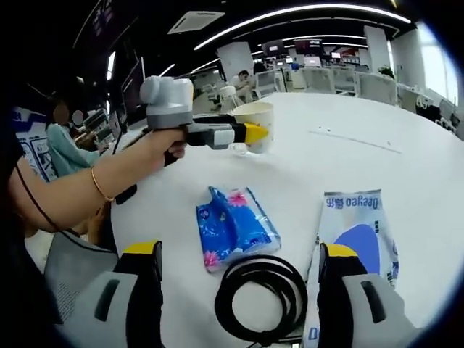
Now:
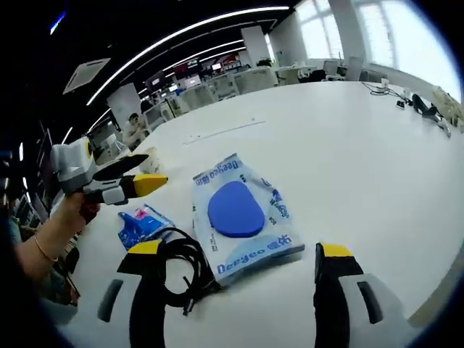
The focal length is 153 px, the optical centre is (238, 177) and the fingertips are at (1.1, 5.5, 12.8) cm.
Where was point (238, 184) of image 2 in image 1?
[370, 232]
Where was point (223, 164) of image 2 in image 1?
[365, 196]
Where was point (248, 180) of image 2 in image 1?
[380, 233]
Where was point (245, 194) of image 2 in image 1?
[373, 250]
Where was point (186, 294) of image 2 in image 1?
[258, 335]
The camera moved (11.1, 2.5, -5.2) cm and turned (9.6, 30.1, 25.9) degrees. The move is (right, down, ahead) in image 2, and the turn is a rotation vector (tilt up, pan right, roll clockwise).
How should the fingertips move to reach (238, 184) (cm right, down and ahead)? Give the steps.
Same point in image 1: (370, 232)
Lens distortion: too large to triangulate
Depth ≈ 25.7 cm
Right of the camera = (x - centre x) * depth / focal length = (238 - 238) * 25.7 / 153 = 0.0 cm
Down from the camera = (y - centre y) * depth / focal length = (184 - 177) * 25.7 / 153 = 1.2 cm
Offset = (right, down, depth) - fingertips = (0.0, 1.2, 25.7) - (1.1, 5.5, 12.8) = (-1.1, -4.3, 12.9) cm
Between the fingers? no
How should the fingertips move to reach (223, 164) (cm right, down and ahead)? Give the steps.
Same point in image 1: (365, 196)
Lens distortion: too large to triangulate
Depth ≈ 29.2 cm
Right of the camera = (x - centre x) * depth / focal length = (223 - 238) * 29.2 / 153 = -2.9 cm
Down from the camera = (y - centre y) * depth / focal length = (164 - 177) * 29.2 / 153 = -2.5 cm
Offset = (right, down, depth) - fingertips = (-2.9, -2.5, 29.2) - (1.1, 5.5, 12.8) = (-4.0, -8.0, 16.4) cm
Between the fingers? no
